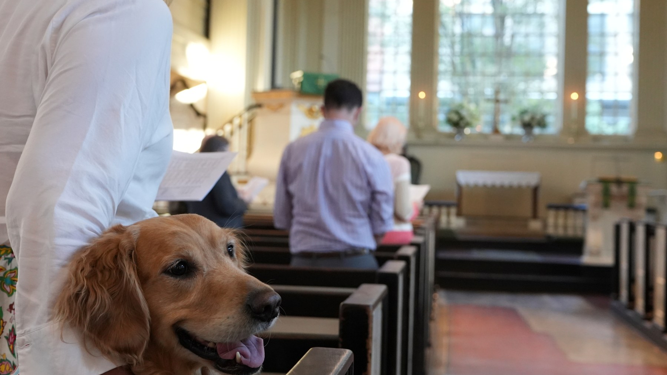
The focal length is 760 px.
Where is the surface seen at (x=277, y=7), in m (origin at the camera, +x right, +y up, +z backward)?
(-1.02, 3.26, -13.56)

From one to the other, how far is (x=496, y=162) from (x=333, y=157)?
1147cm

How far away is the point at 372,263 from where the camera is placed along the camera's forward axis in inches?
130

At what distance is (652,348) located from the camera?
6240 millimetres

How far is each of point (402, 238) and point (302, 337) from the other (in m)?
2.39

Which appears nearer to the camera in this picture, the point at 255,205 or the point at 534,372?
the point at 534,372

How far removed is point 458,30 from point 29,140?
15139mm

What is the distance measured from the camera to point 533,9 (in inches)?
605

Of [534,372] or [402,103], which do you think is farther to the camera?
[402,103]

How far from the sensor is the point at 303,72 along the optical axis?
29.8 feet

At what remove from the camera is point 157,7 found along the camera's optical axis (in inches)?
40.7

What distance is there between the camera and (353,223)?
3.36 meters

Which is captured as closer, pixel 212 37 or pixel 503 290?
pixel 503 290

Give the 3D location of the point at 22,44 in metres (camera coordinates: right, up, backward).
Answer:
(-0.44, 0.20, -1.05)

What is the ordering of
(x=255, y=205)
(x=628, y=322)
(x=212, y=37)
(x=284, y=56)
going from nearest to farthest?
(x=628, y=322)
(x=255, y=205)
(x=212, y=37)
(x=284, y=56)

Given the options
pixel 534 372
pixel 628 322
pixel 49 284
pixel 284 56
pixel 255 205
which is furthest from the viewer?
pixel 284 56

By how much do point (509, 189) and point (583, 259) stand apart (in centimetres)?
431

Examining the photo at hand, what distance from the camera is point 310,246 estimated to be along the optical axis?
3330mm

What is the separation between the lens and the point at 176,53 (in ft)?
32.7

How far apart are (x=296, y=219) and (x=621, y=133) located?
13.0 metres

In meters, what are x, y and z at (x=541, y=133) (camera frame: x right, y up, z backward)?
(4.01, 1.05, -14.83)

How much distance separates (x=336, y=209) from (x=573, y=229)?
9.63m

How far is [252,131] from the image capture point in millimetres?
9993
